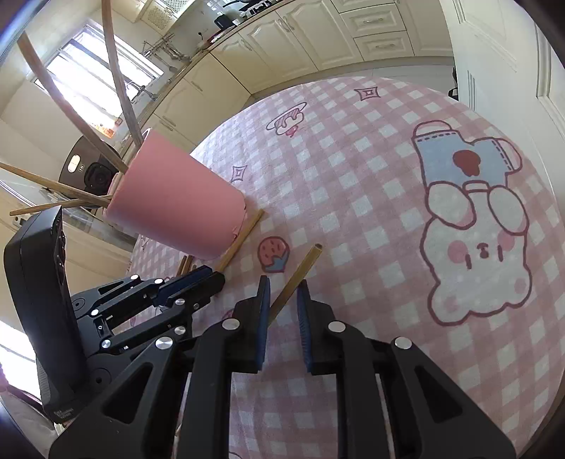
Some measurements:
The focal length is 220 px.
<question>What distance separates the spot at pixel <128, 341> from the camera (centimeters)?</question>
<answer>about 8.9 centimeters</answer>
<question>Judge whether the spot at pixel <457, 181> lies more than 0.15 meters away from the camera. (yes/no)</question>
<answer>no</answer>
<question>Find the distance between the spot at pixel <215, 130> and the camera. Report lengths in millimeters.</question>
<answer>about 325 millimeters</answer>
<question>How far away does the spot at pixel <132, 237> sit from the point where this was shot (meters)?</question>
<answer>about 0.784 meters</answer>
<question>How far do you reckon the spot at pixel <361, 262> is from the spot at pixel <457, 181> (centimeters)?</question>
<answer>about 8.1 centimeters</answer>
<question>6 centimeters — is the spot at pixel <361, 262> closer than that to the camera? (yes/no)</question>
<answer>no</answer>
